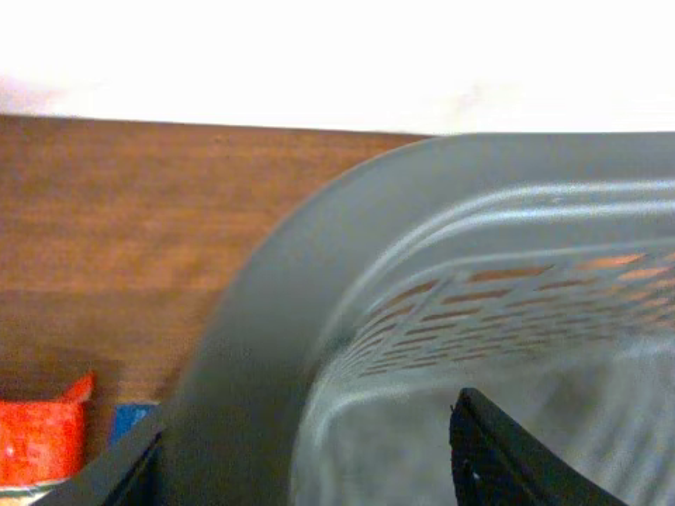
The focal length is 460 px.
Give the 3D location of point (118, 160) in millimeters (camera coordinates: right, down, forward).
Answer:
(-179, -76, 376)

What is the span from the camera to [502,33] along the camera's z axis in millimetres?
322

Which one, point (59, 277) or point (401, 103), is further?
point (401, 103)

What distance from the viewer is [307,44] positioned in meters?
0.325

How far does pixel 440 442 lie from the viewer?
316 millimetres

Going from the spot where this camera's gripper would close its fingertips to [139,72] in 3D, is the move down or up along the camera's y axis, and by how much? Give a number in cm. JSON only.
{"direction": "up", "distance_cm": 16.7}

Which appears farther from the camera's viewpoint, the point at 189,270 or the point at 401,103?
the point at 401,103

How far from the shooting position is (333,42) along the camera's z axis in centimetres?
32.5

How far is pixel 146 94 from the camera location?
0.360 meters

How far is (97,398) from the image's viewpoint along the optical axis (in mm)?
315

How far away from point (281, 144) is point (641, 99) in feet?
1.079

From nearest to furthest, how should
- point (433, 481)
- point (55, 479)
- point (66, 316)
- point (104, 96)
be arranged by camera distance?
1. point (55, 479)
2. point (433, 481)
3. point (66, 316)
4. point (104, 96)

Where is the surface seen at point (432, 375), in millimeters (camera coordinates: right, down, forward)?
(68, 88, 326)

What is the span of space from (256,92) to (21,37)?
0.158 m

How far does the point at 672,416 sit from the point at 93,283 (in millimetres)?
456

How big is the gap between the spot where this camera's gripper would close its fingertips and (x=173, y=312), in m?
0.276

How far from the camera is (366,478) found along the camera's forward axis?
0.986 ft

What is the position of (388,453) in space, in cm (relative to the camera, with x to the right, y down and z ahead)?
(3.5, 13.6, 30.8)

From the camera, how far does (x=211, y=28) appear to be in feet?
1.003

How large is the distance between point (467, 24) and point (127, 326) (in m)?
0.323

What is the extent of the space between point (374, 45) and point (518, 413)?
287 mm

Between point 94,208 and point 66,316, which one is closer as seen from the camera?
point 66,316

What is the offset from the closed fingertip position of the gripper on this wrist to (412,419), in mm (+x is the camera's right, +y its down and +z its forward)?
(52, 82, 222)

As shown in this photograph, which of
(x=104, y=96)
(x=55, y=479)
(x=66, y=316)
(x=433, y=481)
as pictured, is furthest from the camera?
(x=104, y=96)

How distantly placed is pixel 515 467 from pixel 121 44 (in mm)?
348

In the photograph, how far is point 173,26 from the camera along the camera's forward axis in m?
0.301

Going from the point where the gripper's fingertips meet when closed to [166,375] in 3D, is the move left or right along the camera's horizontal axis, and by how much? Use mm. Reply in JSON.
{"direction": "left", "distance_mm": 122}
